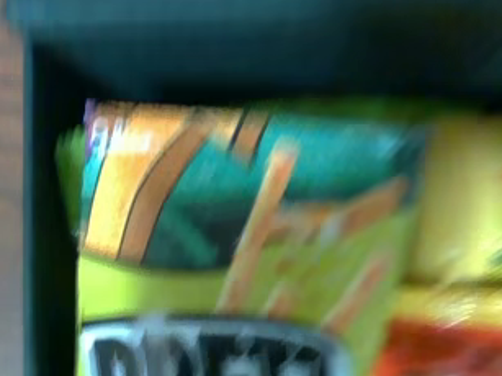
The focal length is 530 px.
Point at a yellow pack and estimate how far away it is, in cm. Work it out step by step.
Position in the image: (246, 205)
Opposite edges: (82, 327), (380, 345)
Span in the image = √((380 - 82)² + (345 - 327)²) = 299 px
Physical span ≈ 7.1 cm
Depth = focal length × physical span / span in the image = 530 × 7.1 / 299 = 12.6 cm
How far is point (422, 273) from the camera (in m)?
0.145
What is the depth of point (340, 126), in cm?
12.7
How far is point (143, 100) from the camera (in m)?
0.163
